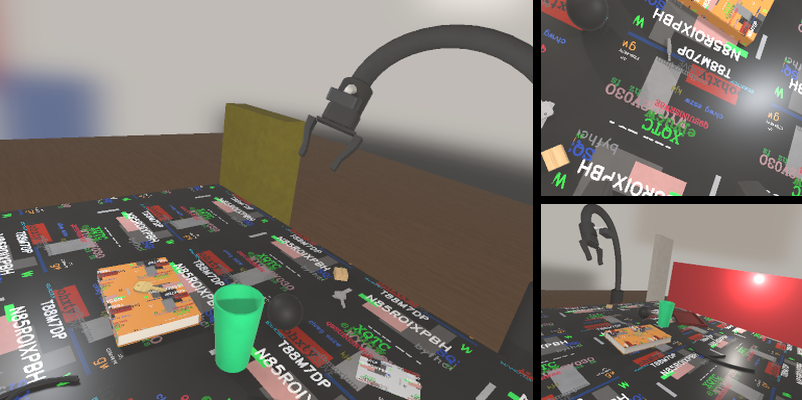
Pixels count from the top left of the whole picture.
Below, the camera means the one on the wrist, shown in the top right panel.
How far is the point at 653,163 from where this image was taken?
1.061 ft

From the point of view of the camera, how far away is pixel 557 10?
0.346m

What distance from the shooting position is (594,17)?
12.27 inches

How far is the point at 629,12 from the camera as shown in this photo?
0.377 meters

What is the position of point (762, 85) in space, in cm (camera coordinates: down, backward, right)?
(-2.0, -40.8, 15.3)

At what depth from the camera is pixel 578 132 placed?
1.007 feet

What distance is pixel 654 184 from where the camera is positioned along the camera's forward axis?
316 millimetres

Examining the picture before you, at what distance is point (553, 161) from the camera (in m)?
0.277

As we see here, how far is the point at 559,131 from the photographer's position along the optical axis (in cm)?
30.1

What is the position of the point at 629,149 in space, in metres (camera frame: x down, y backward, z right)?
(0.074, -0.319, -0.061)

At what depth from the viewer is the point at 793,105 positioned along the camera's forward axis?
0.414 metres
